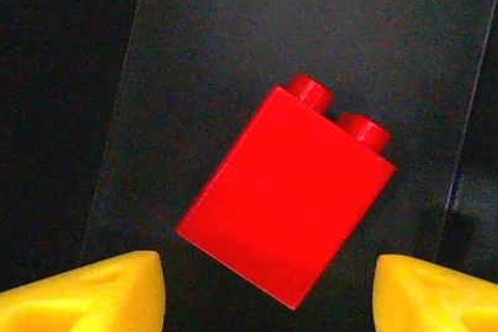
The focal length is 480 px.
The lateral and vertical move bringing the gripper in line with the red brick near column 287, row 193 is 0.3 cm right and 1.1 cm up.
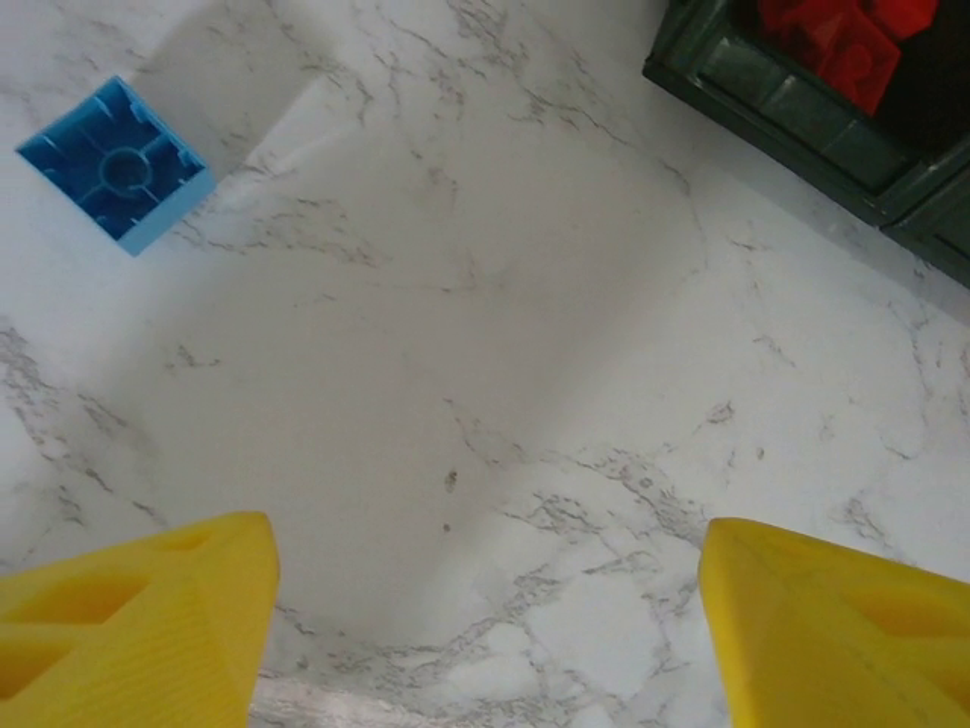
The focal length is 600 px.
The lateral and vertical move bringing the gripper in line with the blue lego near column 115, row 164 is 10.4 cm left and 4.0 cm up.
